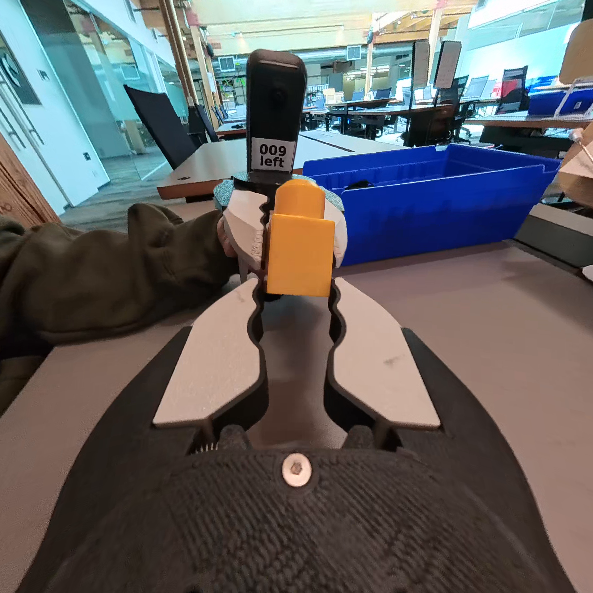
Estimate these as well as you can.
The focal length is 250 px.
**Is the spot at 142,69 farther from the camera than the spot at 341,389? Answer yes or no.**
Yes.

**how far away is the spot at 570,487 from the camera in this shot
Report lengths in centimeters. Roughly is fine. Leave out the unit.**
14

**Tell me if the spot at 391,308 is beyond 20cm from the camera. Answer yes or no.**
Yes.

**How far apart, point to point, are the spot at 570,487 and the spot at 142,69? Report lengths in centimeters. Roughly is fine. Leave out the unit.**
726

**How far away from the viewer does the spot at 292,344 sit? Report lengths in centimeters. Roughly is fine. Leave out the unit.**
24

